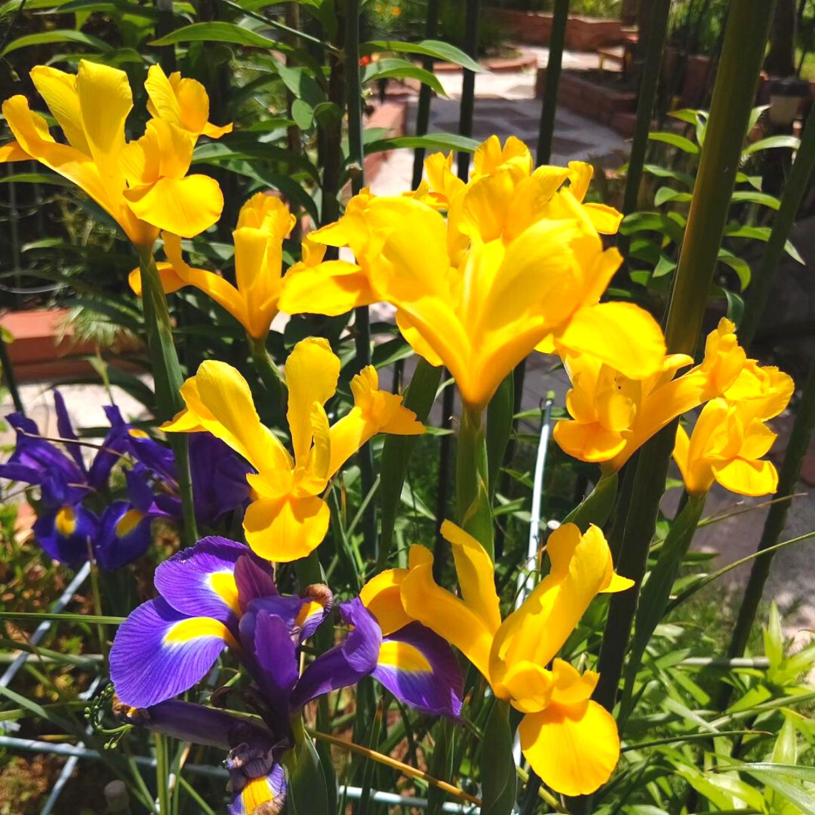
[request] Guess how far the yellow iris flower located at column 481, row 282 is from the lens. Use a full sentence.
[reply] The distance from the camera to the yellow iris flower located at column 481, row 282 is 34.2 centimeters.
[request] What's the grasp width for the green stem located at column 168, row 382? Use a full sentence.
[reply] The green stem located at column 168, row 382 is approximately 1.0 centimeters in width.
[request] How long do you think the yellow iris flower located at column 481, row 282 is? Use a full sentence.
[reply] The true length of the yellow iris flower located at column 481, row 282, not its pixel size, is 10.6 centimeters.
